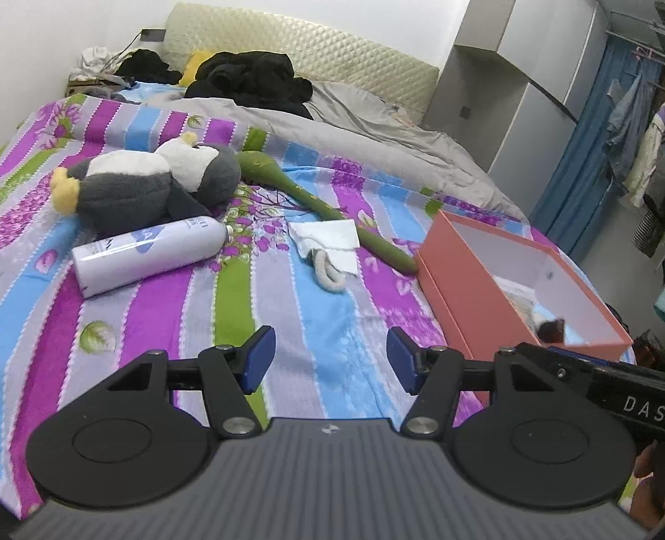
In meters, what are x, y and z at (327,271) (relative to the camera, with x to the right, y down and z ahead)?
(-0.006, 0.016, 0.449)

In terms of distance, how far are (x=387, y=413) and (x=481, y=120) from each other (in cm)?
231.9

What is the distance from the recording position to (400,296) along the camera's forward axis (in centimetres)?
47.2

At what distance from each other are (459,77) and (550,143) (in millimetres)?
865

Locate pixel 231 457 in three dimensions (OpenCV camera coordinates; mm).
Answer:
(-19, 37, 48)

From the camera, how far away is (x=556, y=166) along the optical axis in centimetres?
198.6

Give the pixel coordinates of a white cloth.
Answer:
(328, 245)

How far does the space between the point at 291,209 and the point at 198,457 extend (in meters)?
0.549

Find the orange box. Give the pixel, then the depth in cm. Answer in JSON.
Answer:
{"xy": [457, 291], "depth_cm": 40.7}

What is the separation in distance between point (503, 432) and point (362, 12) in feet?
7.259

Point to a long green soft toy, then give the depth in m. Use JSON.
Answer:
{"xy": [324, 210], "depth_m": 0.571}

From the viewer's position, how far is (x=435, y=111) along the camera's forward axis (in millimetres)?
2005

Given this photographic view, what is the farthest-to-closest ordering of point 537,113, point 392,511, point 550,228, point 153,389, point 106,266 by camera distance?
point 550,228 > point 537,113 > point 106,266 > point 153,389 > point 392,511

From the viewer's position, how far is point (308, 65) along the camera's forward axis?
1654 mm

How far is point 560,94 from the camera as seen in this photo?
1.534 meters

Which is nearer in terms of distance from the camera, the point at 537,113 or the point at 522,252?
the point at 522,252

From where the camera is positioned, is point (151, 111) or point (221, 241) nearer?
point (221, 241)

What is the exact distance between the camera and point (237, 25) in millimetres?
1398

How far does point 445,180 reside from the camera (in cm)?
95.3

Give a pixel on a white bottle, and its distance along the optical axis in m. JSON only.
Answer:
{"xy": [150, 256], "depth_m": 0.319}

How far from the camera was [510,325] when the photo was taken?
0.979ft

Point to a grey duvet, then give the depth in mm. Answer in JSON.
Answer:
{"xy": [374, 121], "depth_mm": 1090}
